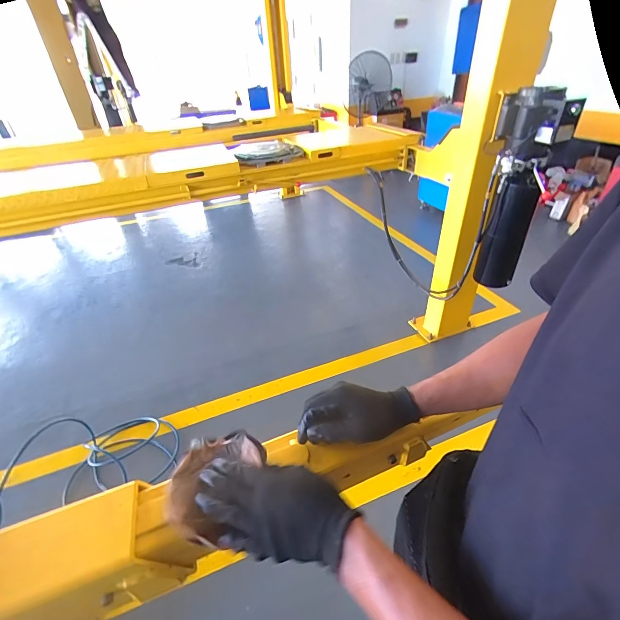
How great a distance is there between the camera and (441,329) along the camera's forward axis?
2172mm

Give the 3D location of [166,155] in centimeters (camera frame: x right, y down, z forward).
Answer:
(-86.5, -93.6, 205.0)

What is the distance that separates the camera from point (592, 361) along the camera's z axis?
239 mm

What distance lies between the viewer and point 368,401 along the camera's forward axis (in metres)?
0.47

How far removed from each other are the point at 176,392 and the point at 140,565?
5.765ft

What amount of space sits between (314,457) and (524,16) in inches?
69.88

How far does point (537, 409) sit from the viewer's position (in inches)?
11.12

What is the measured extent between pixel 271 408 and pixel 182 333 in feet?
3.27

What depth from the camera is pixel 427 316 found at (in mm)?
2202

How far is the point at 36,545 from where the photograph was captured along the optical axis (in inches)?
15.49

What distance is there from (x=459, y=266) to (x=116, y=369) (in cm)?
209.5

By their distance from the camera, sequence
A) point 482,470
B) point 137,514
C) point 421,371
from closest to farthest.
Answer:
point 482,470, point 137,514, point 421,371

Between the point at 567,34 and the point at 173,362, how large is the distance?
8.727ft

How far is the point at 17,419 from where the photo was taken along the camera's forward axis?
176.0cm

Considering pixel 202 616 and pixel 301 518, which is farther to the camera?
pixel 202 616

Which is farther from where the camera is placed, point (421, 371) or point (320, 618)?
point (421, 371)

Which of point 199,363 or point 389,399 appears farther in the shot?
point 199,363

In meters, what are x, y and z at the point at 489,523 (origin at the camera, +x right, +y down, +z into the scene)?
(0.169, 0.200, 0.318)

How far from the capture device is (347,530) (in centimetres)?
35.4

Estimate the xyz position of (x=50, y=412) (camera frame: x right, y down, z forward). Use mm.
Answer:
(-1340, 529, 1749)

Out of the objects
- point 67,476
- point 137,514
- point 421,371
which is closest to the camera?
point 137,514

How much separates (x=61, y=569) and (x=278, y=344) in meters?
1.85

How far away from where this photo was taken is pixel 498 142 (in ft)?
4.97
